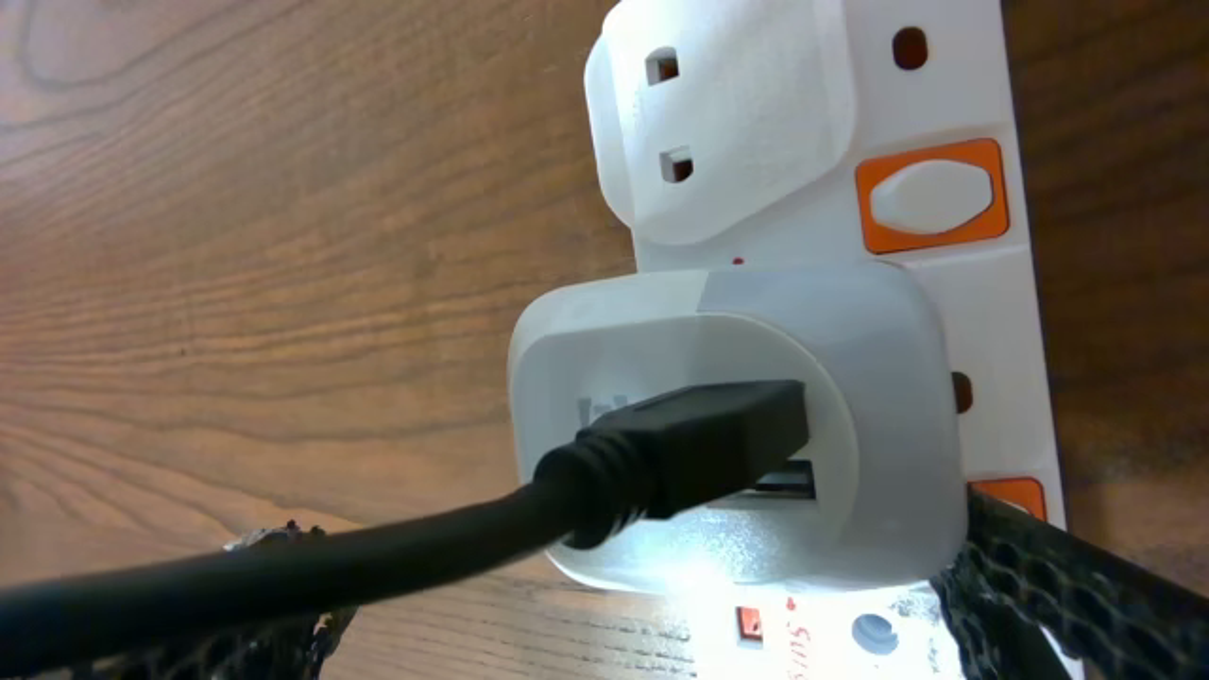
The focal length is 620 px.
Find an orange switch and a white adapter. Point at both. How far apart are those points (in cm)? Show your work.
Orange switch: at (971, 153), depth ~ 9.4 cm
White adapter: at (628, 339), depth ~ 8.6 cm
Difference across the image ~ 6.1 cm
Depth difference = 9.4 - 8.6 = 0.8 cm
Total distance = sqrt(difference across the image**2 + depth difference**2) = sqrt(6.1**2 + 0.8**2) = 6.2 cm
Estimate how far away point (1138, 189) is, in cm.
10.1
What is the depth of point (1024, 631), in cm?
6.7
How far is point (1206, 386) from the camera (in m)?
0.100
